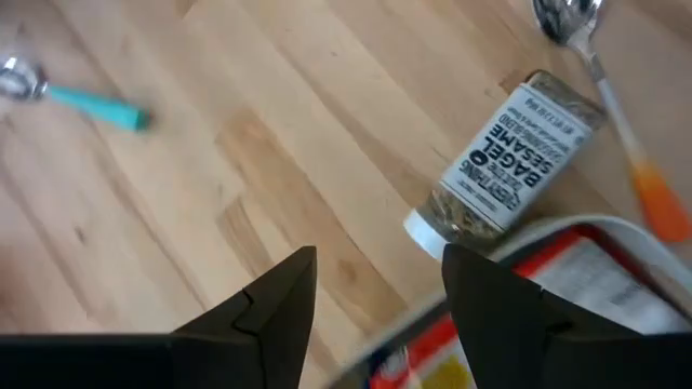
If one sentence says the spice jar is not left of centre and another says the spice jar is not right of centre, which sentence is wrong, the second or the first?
the second
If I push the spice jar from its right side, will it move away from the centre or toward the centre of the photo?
toward the centre
